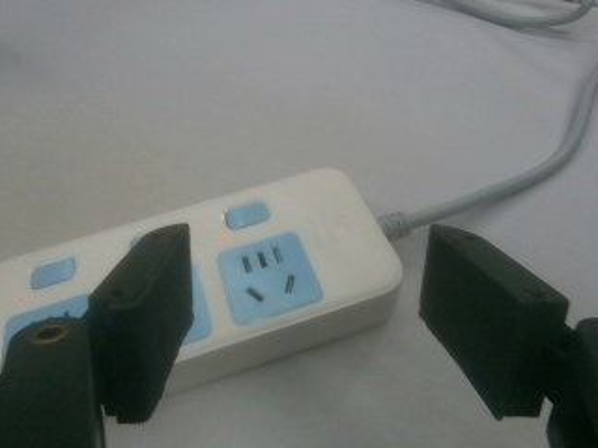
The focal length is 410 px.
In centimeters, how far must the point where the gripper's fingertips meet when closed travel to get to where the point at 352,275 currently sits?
4.9

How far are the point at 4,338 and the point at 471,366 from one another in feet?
0.514

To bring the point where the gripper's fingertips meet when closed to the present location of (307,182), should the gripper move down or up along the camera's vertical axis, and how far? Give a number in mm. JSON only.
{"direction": "up", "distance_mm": 26}

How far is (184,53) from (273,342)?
26.2 cm

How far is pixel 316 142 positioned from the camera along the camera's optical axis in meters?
0.246

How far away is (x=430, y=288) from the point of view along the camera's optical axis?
9.5 cm

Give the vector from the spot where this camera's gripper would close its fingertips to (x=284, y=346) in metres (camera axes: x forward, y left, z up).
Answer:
(0.044, 0.007, -0.041)

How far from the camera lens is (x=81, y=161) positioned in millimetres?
246

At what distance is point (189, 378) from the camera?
0.149m

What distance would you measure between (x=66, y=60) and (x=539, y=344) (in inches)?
14.92

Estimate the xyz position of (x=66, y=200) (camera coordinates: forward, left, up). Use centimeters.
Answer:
(22.6, 13.5, 1.4)

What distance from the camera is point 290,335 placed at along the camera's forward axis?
15.1cm

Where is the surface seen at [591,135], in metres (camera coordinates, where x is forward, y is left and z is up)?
(0.240, -0.165, 0.050)

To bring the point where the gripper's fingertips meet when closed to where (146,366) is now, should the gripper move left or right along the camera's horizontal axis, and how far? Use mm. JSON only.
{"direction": "left", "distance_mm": 27}

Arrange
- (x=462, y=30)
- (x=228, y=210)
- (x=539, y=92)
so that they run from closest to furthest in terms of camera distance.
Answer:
(x=228, y=210), (x=539, y=92), (x=462, y=30)

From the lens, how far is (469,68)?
0.941 feet

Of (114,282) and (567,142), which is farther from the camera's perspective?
(567,142)

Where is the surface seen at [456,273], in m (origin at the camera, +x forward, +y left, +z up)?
(0.086, -0.032, -0.010)

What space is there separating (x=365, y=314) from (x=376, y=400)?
0.032 m

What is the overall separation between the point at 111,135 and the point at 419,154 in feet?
0.641

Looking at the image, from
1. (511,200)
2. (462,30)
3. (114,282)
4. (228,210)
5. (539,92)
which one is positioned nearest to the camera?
(114,282)

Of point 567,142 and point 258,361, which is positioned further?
point 567,142

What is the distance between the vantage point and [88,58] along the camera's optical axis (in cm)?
32.3

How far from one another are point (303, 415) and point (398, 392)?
0.123 feet

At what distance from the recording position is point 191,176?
0.234m

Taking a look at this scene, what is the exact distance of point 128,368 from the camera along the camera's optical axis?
0.067 m

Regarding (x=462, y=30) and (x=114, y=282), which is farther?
(x=462, y=30)
